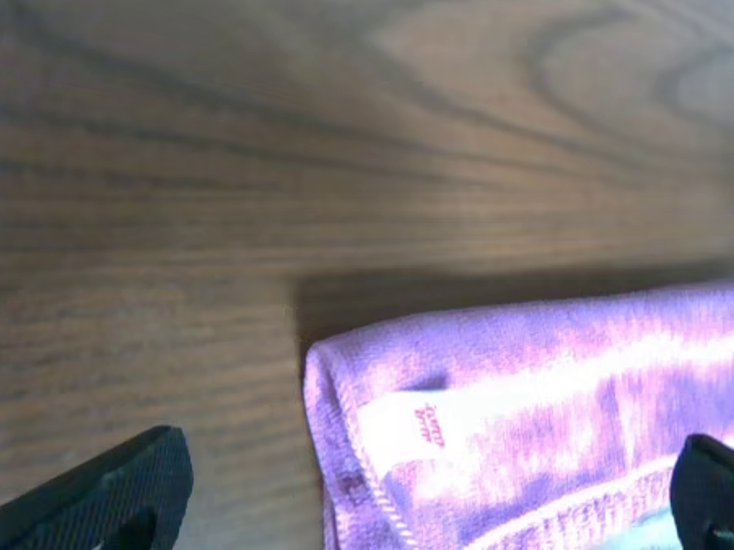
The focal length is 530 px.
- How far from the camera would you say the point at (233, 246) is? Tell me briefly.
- Maybe 16.7 centimeters.
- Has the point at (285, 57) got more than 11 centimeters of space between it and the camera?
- yes
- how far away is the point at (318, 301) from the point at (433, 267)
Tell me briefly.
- About 4.8 centimeters, straight-line.
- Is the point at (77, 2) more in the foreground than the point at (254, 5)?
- yes
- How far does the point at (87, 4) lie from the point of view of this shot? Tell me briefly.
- Depth: 15.4 centimeters.
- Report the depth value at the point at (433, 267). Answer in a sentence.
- The camera is 20.0 centimeters from the point at (433, 267).
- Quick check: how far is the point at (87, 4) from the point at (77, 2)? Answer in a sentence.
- I'd say 0.2 centimeters.
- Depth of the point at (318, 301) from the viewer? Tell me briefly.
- Approximately 17.8 centimeters.
